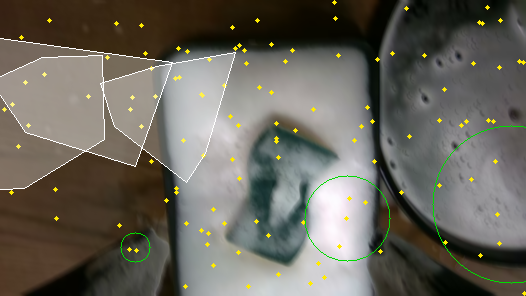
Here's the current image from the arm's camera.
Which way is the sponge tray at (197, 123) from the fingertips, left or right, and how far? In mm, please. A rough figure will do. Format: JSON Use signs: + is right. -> {"right_mm": -58}
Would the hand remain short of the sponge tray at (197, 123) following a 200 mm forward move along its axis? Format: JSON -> {"estimate": false}
